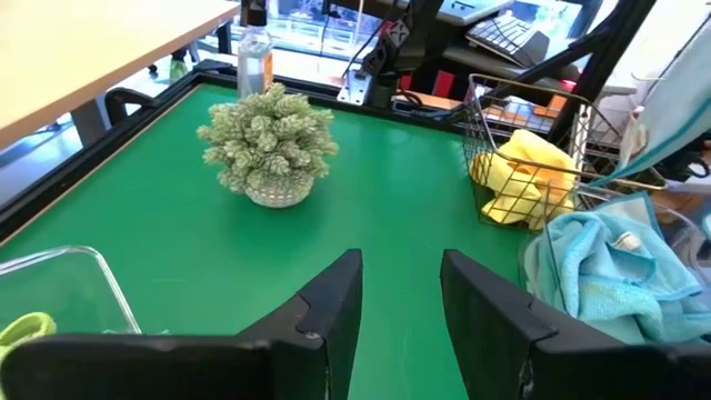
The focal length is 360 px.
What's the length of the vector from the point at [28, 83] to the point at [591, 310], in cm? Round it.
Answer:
approx. 82 cm
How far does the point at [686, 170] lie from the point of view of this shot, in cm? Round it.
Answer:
approx. 72 cm
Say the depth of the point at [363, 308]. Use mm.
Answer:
approx. 380 mm
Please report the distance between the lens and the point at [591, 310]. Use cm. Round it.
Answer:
approx. 30 cm
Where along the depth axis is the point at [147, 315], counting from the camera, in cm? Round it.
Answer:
approx. 33 cm
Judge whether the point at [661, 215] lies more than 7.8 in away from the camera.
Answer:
yes
